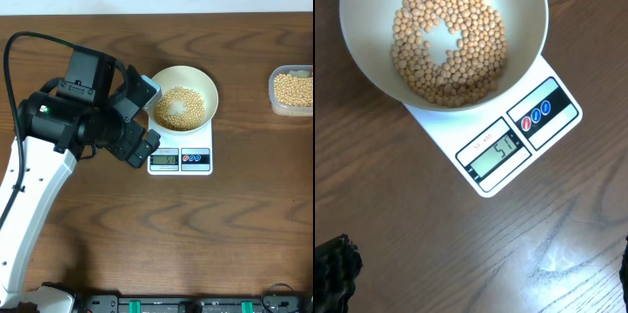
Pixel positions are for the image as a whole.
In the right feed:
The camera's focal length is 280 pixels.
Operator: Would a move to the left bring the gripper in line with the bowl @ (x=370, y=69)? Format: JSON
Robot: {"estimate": true}
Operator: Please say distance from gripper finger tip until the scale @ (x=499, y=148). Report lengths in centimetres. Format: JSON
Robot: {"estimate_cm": 22}
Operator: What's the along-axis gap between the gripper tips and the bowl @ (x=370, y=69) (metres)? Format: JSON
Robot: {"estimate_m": 0.16}
